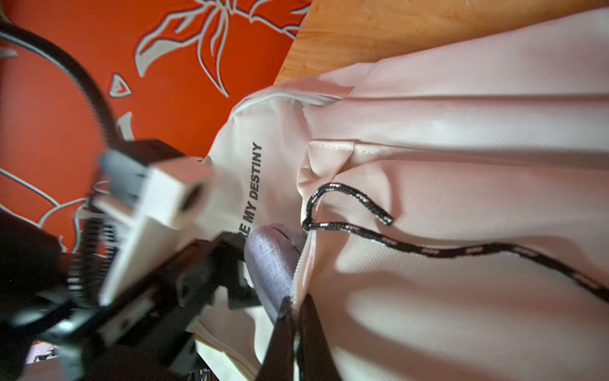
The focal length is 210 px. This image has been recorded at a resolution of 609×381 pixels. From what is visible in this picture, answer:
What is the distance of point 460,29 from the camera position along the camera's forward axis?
0.694 feet

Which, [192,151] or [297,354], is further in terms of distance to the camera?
[192,151]

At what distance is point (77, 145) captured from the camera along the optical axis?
42.6 centimetres

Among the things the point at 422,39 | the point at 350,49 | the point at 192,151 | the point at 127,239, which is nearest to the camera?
the point at 127,239

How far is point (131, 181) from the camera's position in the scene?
0.333ft

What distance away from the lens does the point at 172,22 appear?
0.404 meters

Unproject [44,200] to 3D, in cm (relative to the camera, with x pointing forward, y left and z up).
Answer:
(44.0, 52.4, -3.2)

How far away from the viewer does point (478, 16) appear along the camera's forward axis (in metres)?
0.202

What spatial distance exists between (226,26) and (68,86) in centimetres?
30.6

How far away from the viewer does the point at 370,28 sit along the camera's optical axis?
0.302 metres

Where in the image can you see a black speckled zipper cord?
(428, 252)

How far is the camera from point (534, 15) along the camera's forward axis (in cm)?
16.7

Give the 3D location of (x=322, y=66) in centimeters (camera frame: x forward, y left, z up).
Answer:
(36.9, -4.2, 19.0)

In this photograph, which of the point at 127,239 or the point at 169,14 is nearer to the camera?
the point at 127,239

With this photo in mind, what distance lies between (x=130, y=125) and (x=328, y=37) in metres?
0.435

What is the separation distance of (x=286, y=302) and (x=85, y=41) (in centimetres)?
53.1

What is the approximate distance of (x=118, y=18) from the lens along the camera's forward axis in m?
0.370

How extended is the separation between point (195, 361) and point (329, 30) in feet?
1.492
